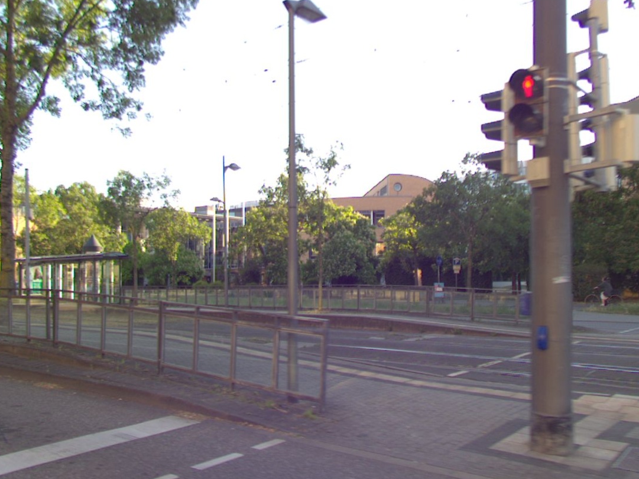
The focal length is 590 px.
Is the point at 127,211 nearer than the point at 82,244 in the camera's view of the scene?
Yes

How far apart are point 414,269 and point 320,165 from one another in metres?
26.4

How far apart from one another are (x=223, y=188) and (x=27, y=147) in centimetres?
1215

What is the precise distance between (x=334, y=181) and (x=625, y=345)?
37.4 feet

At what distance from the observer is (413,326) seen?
52.5 ft

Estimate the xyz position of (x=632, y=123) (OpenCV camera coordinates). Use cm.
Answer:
(250, -90, 473)

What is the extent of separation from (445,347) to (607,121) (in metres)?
8.51

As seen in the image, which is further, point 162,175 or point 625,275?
point 625,275

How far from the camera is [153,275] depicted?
222 ft

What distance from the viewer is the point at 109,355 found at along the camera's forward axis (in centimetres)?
855

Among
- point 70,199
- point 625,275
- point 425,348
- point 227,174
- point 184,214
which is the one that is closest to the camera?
point 425,348

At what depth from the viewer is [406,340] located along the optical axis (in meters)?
14.3

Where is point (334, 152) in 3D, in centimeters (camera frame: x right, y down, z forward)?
(55, -299, 2122)

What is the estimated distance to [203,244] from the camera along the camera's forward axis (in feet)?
153

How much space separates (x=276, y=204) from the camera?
37385mm

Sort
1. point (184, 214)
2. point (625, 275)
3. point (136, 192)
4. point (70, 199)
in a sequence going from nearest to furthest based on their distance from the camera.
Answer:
point (136, 192), point (625, 275), point (184, 214), point (70, 199)

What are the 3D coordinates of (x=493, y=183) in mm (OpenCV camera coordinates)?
(9019, -2781, 30601)

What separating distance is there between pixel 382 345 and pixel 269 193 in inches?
964

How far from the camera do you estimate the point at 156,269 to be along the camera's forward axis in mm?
64174

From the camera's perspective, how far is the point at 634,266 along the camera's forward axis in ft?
107

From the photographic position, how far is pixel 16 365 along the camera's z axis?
31.2ft

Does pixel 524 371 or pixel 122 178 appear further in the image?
pixel 122 178

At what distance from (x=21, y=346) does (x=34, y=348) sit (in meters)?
0.45
